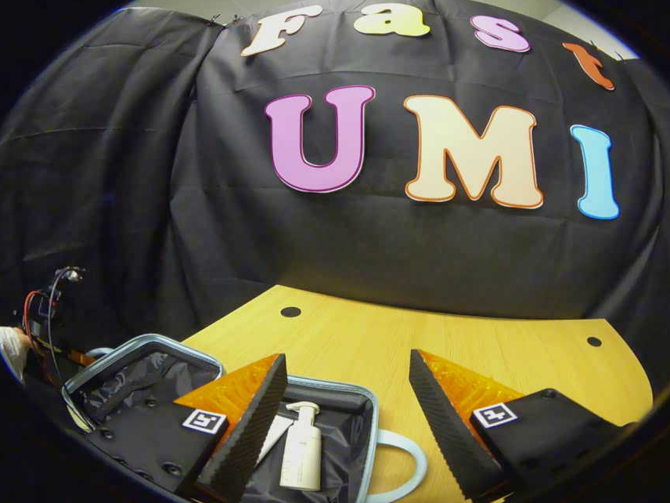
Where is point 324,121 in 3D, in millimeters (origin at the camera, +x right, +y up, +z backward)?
(-33, 392, -581)

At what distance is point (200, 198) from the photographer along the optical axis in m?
0.757

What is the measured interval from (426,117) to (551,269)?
1.868ft

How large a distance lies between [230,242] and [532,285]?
948mm

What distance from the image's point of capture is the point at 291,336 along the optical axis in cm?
55.8

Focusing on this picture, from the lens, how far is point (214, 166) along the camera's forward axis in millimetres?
729

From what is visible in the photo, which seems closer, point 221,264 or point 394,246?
point 394,246

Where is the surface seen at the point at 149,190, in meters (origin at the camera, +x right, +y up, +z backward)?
(-0.628, 0.225, -0.649)

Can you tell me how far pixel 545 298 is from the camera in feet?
1.697

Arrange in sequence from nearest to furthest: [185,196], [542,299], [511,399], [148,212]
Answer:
1. [511,399]
2. [542,299]
3. [148,212]
4. [185,196]

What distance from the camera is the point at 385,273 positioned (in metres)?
0.663

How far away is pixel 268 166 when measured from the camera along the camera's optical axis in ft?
2.211

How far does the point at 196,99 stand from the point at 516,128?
106.5cm

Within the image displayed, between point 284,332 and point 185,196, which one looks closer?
point 284,332

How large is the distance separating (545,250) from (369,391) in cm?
58.2

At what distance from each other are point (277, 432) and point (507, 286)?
2.138ft

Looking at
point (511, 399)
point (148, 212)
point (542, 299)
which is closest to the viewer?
point (511, 399)

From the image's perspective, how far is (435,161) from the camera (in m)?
0.530

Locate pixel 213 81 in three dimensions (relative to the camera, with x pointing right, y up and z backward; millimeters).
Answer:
(-471, 711, -643)

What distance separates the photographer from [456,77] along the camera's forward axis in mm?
452

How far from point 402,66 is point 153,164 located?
84.7 centimetres

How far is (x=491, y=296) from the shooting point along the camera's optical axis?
58.1 cm
